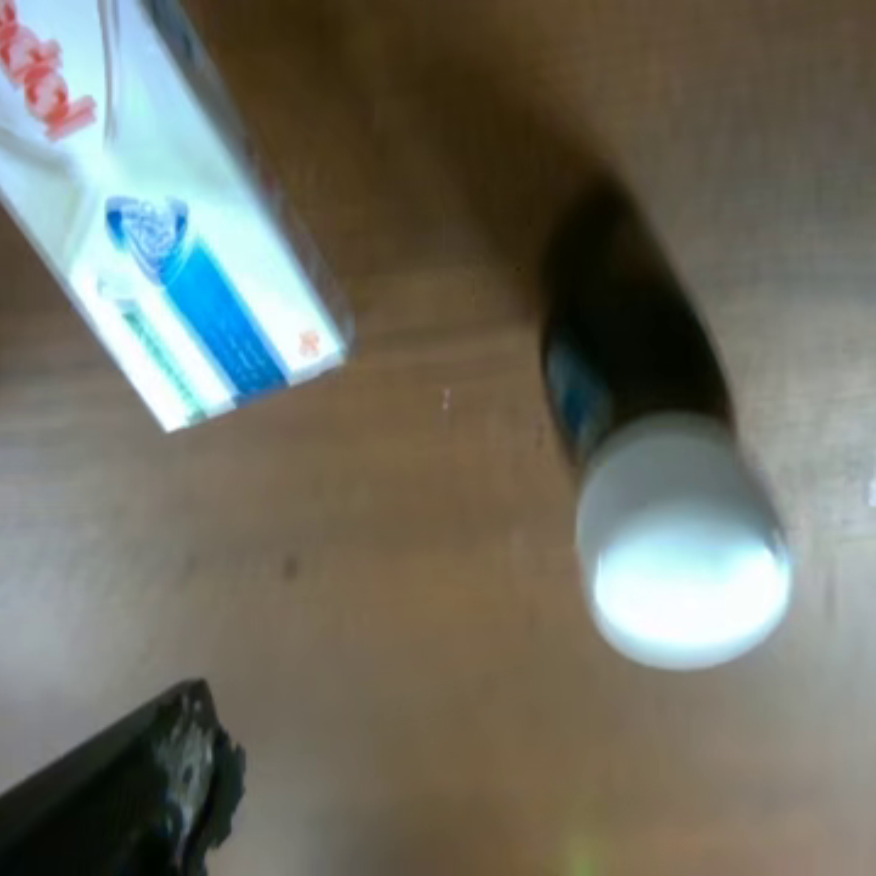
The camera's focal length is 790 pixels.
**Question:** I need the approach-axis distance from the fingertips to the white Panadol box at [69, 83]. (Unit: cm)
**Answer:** 9.4 centimetres

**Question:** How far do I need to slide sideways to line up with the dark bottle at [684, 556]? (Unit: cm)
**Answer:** right: 2.2 centimetres

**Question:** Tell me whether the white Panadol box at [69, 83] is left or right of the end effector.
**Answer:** left

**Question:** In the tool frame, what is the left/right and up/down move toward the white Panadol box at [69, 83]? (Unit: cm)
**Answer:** left: 8.9 centimetres; up: 7.0 centimetres

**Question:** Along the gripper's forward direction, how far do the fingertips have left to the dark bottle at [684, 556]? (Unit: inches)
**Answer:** 0.7 inches

